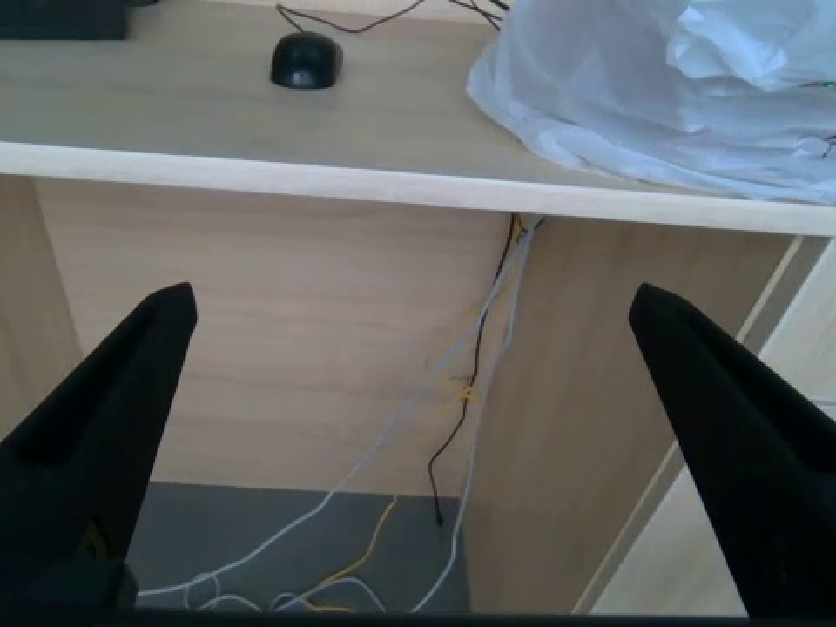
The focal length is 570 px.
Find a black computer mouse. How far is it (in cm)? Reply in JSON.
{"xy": [309, 53], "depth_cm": 43.2}
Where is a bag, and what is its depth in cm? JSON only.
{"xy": [606, 86], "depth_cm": 30.1}
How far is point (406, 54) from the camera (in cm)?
54.4
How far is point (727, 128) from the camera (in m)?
0.292
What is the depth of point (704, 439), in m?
0.104
